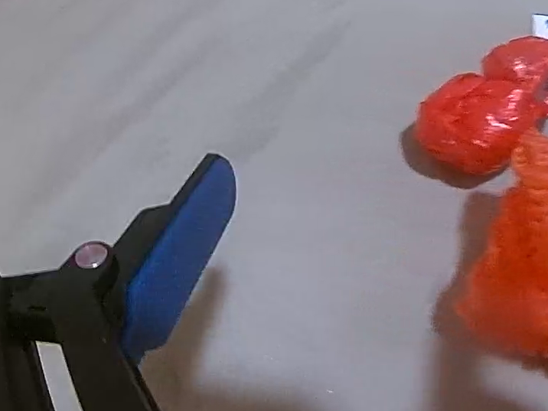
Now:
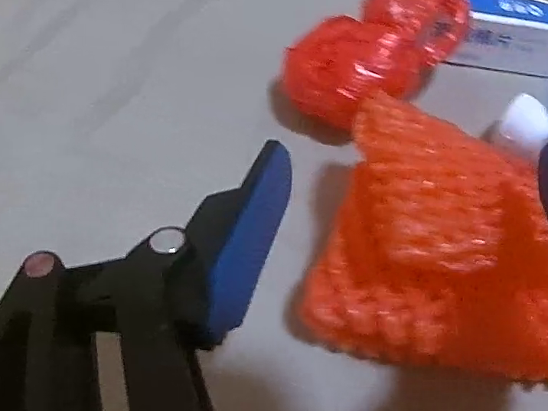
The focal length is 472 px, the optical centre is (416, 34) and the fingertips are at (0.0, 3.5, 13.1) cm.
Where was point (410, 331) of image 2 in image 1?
out of view
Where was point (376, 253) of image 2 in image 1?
[529, 261]
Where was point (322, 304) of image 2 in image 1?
[476, 302]
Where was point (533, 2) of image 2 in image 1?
out of view
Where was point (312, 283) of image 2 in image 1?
[467, 286]
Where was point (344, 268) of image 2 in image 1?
[499, 273]
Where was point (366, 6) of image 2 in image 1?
[487, 64]
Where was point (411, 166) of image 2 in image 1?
out of view
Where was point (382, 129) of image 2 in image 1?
[537, 162]
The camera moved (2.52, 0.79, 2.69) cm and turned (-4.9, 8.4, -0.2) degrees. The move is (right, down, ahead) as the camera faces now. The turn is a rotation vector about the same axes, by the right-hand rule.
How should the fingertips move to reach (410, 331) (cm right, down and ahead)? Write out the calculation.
Same point in image 1: out of view, so can't triangulate
Depth ≈ 11.2 cm
Right of the camera ≈ -0.2 cm
Down from the camera ≈ 8.2 cm
From the fingertips = (right, down, depth) − fingertips = (-0.2, 8.2, 11.2) − (0.0, 3.5, 13.1) = (-0.2, 4.7, -1.9) cm
Would closing now pinch that exact spot? no
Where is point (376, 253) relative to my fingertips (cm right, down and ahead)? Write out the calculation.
Same point in image 1: (529, 261)
Lens distortion: too large to triangulate
Depth ≈ 12.0 cm
Right of the camera ≈ -1.1 cm
Down from the camera ≈ 6.0 cm
From the fingertips = (right, down, depth) − fingertips = (-1.1, 6.0, 12.0) − (0.0, 3.5, 13.1) = (-1.1, 2.5, -1.1) cm
Would closing now pinch that exact spot? no
